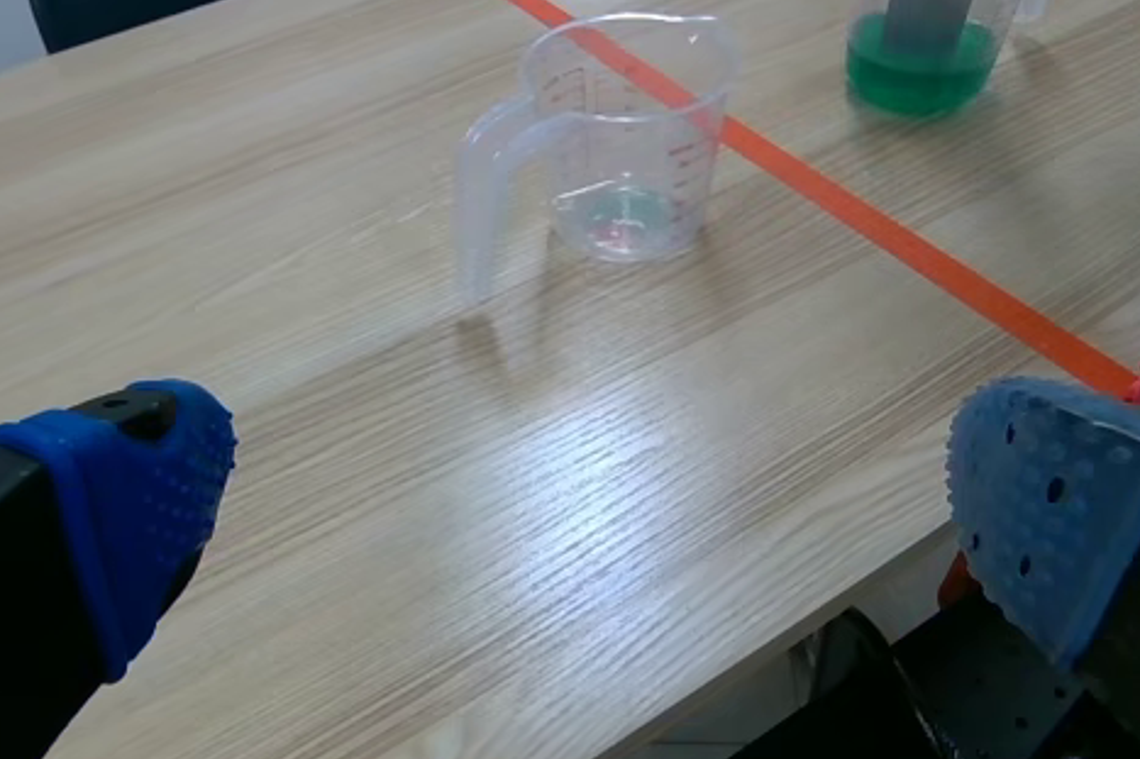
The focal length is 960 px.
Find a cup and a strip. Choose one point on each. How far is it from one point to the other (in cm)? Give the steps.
Cup: at (631, 164), depth ~ 40.0 cm
Strip: at (901, 242), depth ~ 44.2 cm
Offset in the image plane ~ 13.3 cm
Depth offset = 44.2 - 40.0 = 4.2 cm
Total distance = sqrt(offset in the image plane**2 + depth offset**2) = sqrt(13.3**2 + 4.2**2) = 13.9 cm
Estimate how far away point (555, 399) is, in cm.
39.3
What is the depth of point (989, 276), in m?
0.422
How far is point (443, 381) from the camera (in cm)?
40.5
